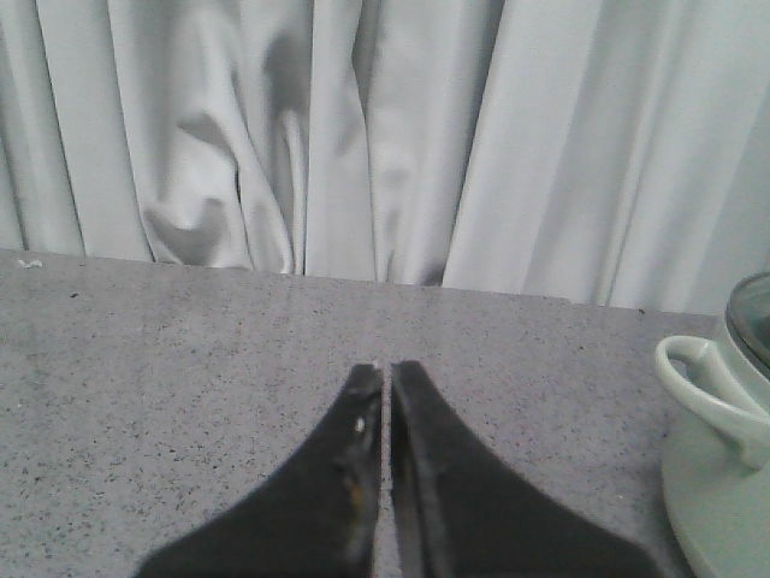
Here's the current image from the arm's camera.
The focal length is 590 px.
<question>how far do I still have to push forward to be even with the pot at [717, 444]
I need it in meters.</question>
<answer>0.138 m</answer>
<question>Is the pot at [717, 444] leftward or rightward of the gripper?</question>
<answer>right</answer>
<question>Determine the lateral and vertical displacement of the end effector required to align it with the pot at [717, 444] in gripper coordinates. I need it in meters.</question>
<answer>right by 0.161 m, down by 0.109 m</answer>
